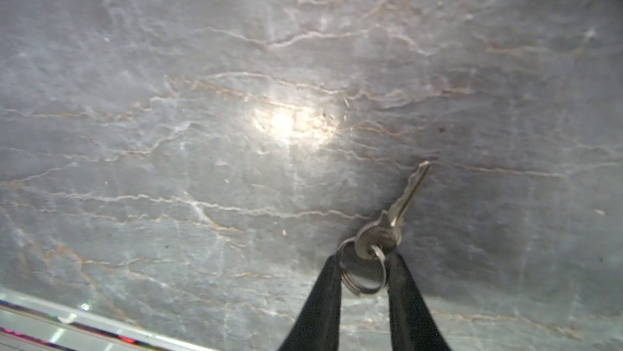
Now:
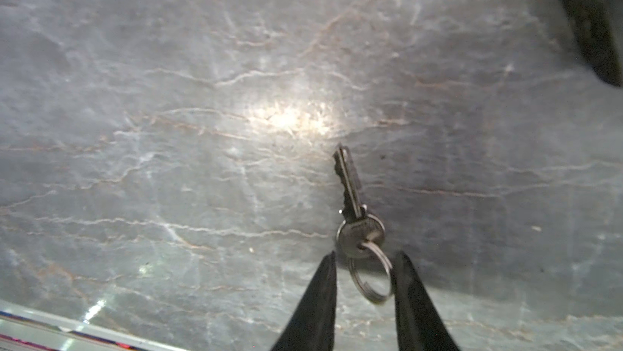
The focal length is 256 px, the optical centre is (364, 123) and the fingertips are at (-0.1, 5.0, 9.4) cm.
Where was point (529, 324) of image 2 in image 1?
[580, 320]
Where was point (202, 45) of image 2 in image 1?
[259, 3]
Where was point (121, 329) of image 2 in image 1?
[128, 321]
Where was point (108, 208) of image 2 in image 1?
[132, 184]
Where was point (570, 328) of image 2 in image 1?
out of view
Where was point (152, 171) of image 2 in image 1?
[187, 142]
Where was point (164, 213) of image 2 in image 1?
[193, 189]
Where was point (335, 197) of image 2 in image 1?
[385, 174]
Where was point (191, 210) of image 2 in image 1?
[224, 187]
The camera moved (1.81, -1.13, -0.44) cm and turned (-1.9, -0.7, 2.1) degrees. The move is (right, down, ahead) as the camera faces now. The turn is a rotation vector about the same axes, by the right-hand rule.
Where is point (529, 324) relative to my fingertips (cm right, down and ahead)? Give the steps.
Same point in image 1: (580, 320)
Lens distortion: small
Without the rotation = (580, 320) rotated by (1.9, 0.7, -2.1) degrees = (587, 301)
Disparity in x = 587 - 529 = 58 px
Pixels from centre = 587 - 364 = 223 px
Depth = (focal length * move right - pixels from centre * move ahead) / disparity = (256 * 1.81 - 223 * (-0.44)) / 58 = (463.36 - (-98.12)) / 58 = 561.48 / 58 = 9.7 cm
Right of the camera: about 6.2 cm
Down from the camera: about 7.1 cm
Offset = (right, down, depth) - fingertips = (6.2, 7.1, 9.7) - (-0.1, 5.0, 9.4) = (6.3, 2.1, 0.3) cm
If I closed now, would that point be between the fingertips? no
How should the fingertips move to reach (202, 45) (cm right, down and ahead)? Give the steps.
Same point in image 1: (259, 3)
Lens distortion: small
Without the rotation = (259, 3) rotated by (1.9, 0.7, -2.1) degrees = (256, -3)
Disparity in x = 256 - 202 = 54 px
Pixels from centre = 256 - 364 = -108 px
Depth = (focal length * move right - pixels from centre * move ahead) / disparity = (256 * 1.81 - (-108) * (-0.44)) / 54 = (463.36 - 47.52) / 54 = 415.84 / 54 = 7.7 cm
Right of the camera = (x - centre x) * depth / focal length = (202 - 364) * 7.7 / 256 = -4.9 cm
Down from the camera = (y - centre y) * depth / focal length = (45 - 123) * 7.7 / 256 = -2.3 cm
Offset = (right, down, depth) - fingertips = (-4.9, -2.3, 7.7) - (-0.1, 5.0, 9.4) = (-4.8, -7.3, -1.7) cm
If I closed now, would that point be between the fingertips? no
